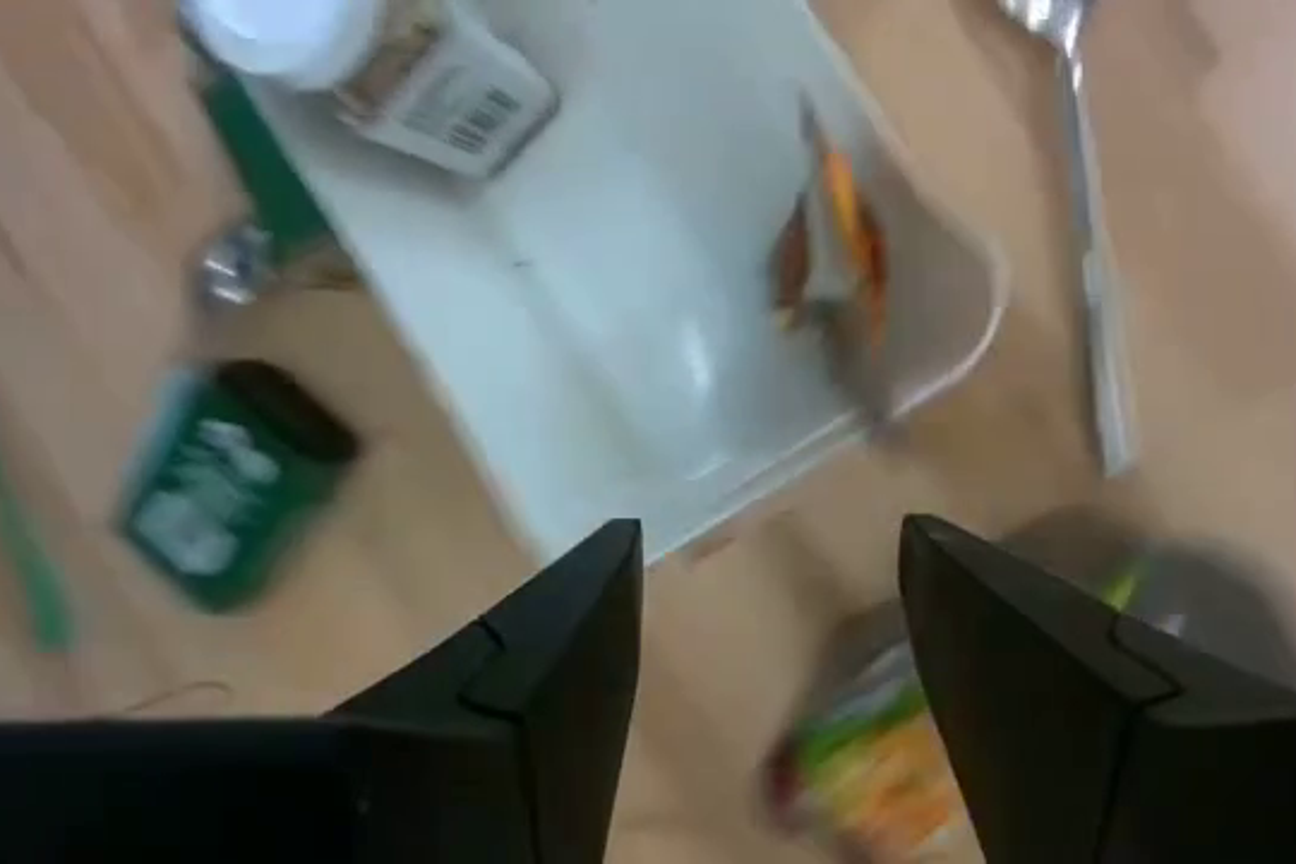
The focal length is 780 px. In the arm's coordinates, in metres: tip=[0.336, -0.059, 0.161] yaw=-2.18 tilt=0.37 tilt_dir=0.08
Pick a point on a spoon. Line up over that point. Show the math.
Spoon: at (1114, 430)
Where the gripper would land: (858, 443)
Offset right in the image: about 0.083 m
Offset up in the image: about 0.007 m
Image right, in the arm's axes = (cos(yaw), sin(yaw)) = (cos(-2.18), sin(-2.18)) = (-0.572, -0.820)
Image up, in the arm's axes = (-sin(yaw), cos(yaw)) = (0.820, -0.572)
Move = offset right * image right + offset up * image up = 0.083 * (-0.572, -0.820) + 0.007 * (0.820, -0.572) = (-0.042, -0.072) m
New position = tip + move = (0.336, -0.059) + (-0.042, -0.072) = (0.294, -0.131) m
Length of the move = sqrt((-0.042)^2 + (-0.072)^2) = 0.083 m
Already lined up (within 0.02 m)? 0.083 >= 0.02, so no
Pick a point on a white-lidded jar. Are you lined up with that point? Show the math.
White-lidded jar: at (442, 94)
Where the gripper would land: (858, 443)
Offset right in the image: about -0.111 m
Offset up in the image: about 0.102 m
Image right, in the arm's axes = (cos(yaw), sin(yaw)) = (cos(-2.18), sin(-2.18)) = (-0.572, -0.820)
Image up, in the arm's axes = (-sin(yaw), cos(yaw)) = (0.820, -0.572)
Move = offset right * image right + offset up * image up = -0.111 * (-0.572, -0.820) + 0.102 * (0.820, -0.572) = (0.147, 0.033) m
New position = tip + move = (0.336, -0.059) + (0.147, 0.033) = (0.483, -0.026) m
Length of the move = sqrt(0.147^2 + 0.033^2) = 0.151 m
Lined up (within 0.02 m)? 0.151 >= 0.02, so no
